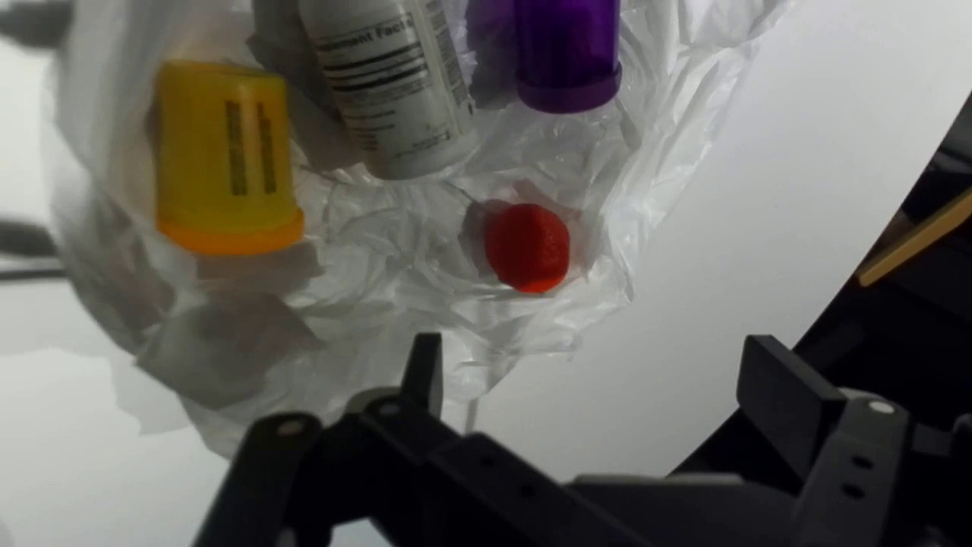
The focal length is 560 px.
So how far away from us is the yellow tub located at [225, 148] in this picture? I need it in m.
0.178 metres

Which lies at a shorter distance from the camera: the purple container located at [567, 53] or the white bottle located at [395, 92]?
the white bottle

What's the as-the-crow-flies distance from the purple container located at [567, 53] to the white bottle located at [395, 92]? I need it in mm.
81 millimetres

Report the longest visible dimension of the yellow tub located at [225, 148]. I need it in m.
0.062 metres

